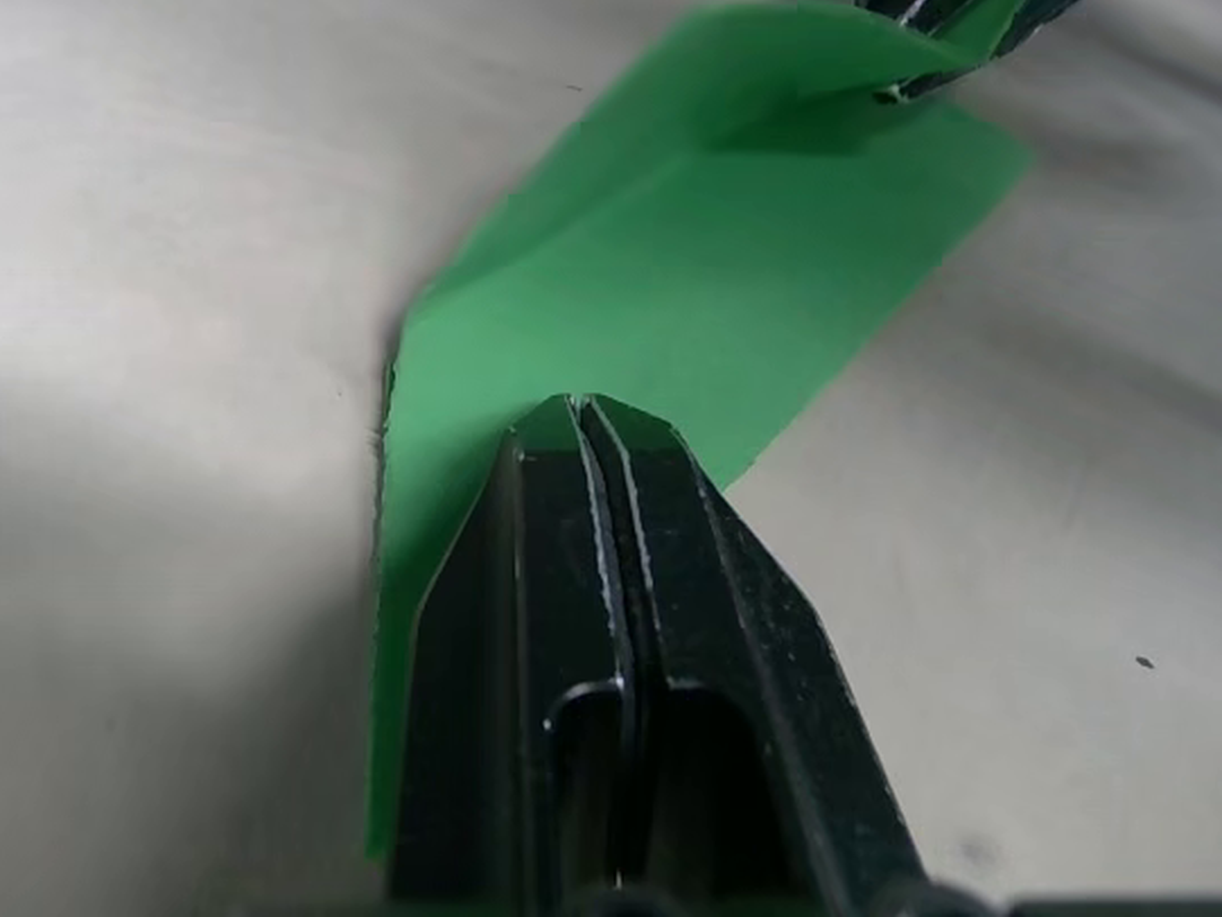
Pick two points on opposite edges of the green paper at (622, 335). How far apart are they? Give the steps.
True size ≈ 4.5 cm
Edge pixels: (493, 213), (753, 458)
Size in pixels = √((753 − 493)² + (458 − 213)²) = 357 px
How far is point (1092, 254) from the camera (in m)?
0.14
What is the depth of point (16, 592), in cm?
8.2
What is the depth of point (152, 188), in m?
0.11
